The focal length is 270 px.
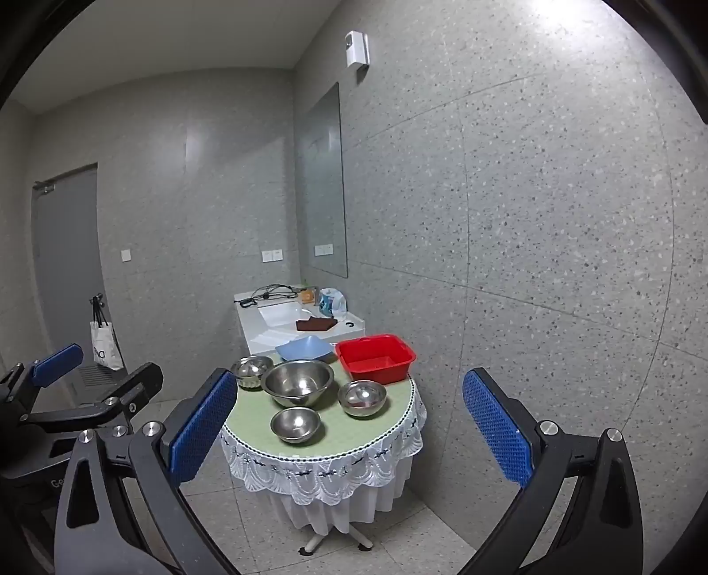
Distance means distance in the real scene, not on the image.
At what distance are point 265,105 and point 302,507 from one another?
2.404 m

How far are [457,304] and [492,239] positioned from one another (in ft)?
0.784

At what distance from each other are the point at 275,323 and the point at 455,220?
1066mm

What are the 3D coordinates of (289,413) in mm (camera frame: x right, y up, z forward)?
(-142, -288, 589)

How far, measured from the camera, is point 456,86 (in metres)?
0.607

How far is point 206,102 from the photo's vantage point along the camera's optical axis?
147.5 centimetres

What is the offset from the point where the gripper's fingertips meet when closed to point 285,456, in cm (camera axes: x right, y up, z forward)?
(-14.0, -32.2, 37.6)

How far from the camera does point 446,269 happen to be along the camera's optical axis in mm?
826

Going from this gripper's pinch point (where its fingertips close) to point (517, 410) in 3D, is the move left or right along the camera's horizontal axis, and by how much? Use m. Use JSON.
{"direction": "right", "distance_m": 0.062}

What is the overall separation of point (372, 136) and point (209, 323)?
1.610m

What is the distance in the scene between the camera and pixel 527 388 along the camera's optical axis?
1.938ft

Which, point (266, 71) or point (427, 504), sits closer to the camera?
point (427, 504)

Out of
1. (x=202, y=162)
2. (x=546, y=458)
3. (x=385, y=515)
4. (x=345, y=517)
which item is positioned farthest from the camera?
(x=202, y=162)

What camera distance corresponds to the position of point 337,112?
1250 mm

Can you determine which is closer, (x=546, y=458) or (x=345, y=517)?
(x=546, y=458)

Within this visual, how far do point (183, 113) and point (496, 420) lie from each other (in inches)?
89.93

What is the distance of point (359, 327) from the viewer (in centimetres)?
125.8

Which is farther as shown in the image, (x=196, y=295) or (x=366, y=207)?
(x=196, y=295)

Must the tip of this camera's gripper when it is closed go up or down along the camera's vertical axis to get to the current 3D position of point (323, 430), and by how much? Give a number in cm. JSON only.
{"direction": "down", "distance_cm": 29.3}

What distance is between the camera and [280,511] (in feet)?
1.897

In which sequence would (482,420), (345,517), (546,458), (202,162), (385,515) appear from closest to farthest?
(546,458) → (482,420) → (345,517) → (385,515) → (202,162)

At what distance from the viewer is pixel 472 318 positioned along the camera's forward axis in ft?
2.480

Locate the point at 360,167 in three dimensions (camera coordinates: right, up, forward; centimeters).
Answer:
(5.3, 56.8, 115.9)

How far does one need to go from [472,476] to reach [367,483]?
20.61 inches

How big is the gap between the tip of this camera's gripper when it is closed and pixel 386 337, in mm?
802

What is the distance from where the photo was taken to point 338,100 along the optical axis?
1227mm

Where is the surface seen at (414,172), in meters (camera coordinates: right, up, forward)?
(0.229, 0.416, 0.870)
